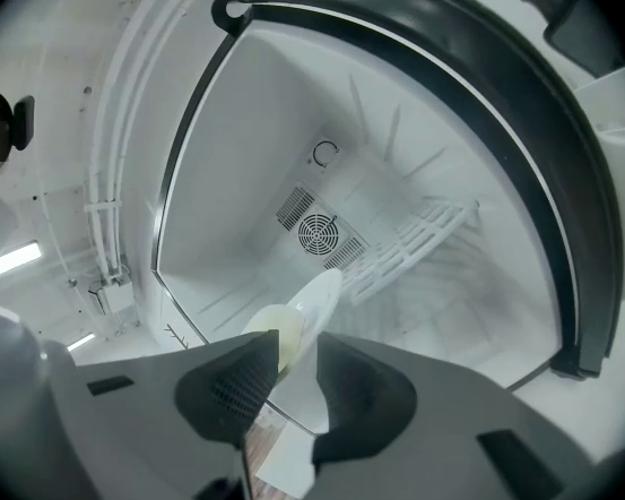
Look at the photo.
The spot at <167, 308> sits 74.0 inches from the camera.
Seen from the camera, the spot at <265, 281> lies at a depth of 15.4 inches.
Seen from the camera, the spot at <295, 267> lies at a depth of 14.8 inches.
